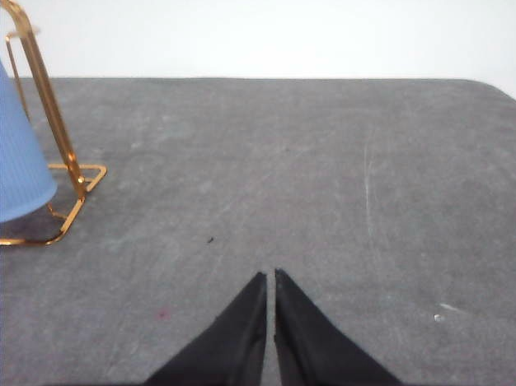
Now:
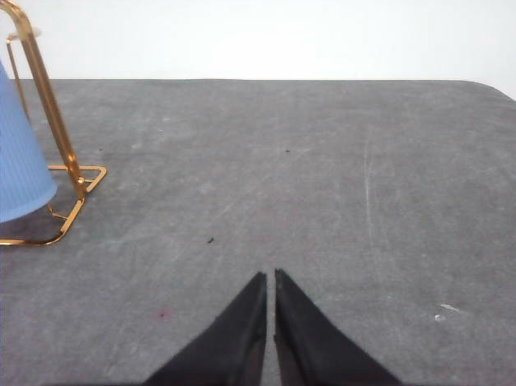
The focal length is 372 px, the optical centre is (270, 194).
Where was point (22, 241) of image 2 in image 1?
[22, 241]
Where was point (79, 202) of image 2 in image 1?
[79, 201]
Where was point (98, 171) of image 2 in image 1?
[98, 170]
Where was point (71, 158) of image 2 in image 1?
[71, 157]
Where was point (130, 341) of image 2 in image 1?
[130, 341]
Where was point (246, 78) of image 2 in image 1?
[245, 77]
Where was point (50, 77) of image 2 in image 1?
[50, 76]
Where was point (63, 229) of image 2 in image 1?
[63, 228]
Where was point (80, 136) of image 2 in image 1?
[80, 135]
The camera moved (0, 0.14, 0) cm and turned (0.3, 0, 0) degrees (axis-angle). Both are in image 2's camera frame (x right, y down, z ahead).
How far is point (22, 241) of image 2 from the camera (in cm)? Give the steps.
Same point in image 1: (22, 241)
Lens distortion: small
With the camera's turn undone = (22, 241) rotated by (-0.3, 0, 0) degrees = (22, 243)
Disparity in y = 243 - 241 = 2 px, too small to triangulate
Depth by eye ≈ 30.7 cm
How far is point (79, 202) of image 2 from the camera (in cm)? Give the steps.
Same point in image 1: (79, 201)
Lens distortion: small
With the camera's turn undone = (79, 201) rotated by (-0.3, 0, 0) degrees = (79, 203)
Disparity in y = 203 - 202 = 1 px, too small to triangulate
Depth by eye ≈ 35.0 cm
